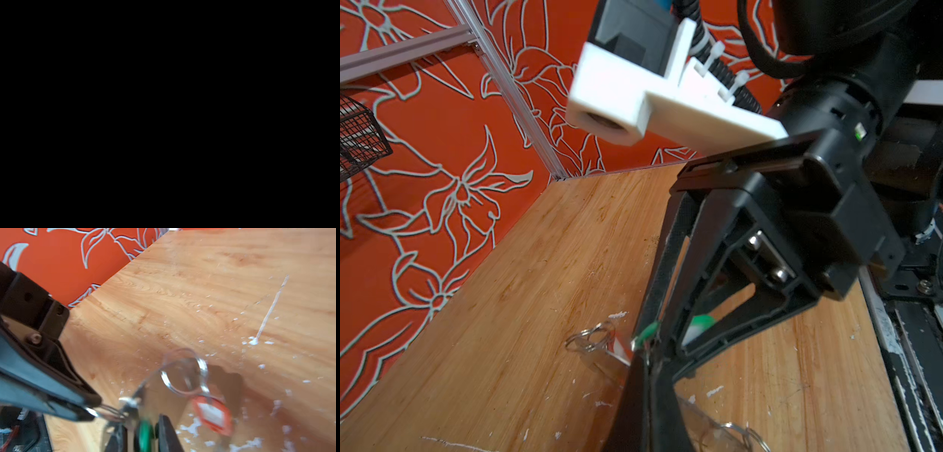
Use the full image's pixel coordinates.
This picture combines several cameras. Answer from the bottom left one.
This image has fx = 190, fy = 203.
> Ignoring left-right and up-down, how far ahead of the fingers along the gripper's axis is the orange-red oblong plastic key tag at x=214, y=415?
0.112 meters.
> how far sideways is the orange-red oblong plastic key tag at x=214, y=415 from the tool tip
Right 0.094 meters.
